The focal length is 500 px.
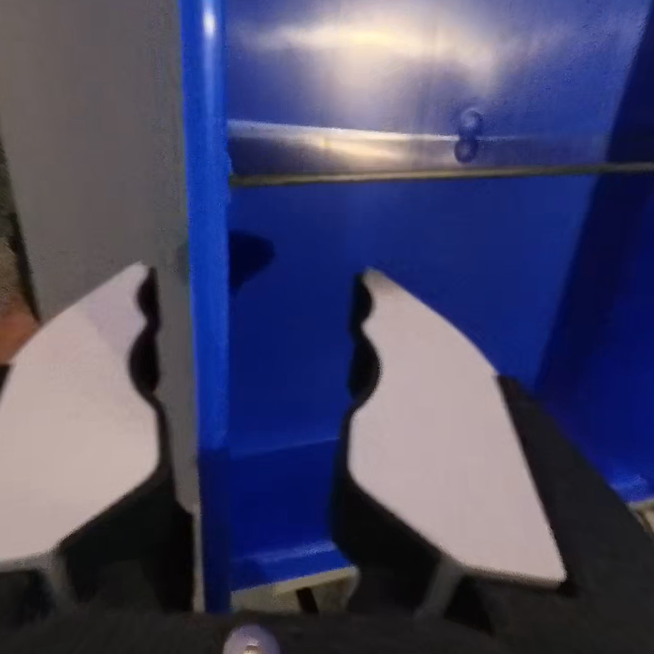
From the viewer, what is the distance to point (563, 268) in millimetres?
225

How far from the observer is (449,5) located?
0.518 feet

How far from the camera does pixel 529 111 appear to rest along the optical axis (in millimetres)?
185

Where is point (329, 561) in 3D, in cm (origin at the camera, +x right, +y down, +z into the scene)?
(-0.1, 8.2, 18.2)

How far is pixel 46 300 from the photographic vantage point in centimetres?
15.7

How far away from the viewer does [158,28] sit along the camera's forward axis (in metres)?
0.133

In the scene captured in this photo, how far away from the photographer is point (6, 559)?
0.057 meters

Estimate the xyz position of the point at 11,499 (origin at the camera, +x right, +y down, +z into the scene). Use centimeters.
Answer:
(-4.3, 2.3, 6.3)

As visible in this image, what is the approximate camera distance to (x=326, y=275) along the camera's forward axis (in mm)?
187

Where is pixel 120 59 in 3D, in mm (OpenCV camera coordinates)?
(-59, -76, 133)

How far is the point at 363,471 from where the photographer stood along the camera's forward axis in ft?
0.246

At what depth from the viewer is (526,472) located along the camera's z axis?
7.9cm

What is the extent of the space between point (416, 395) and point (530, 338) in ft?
0.541
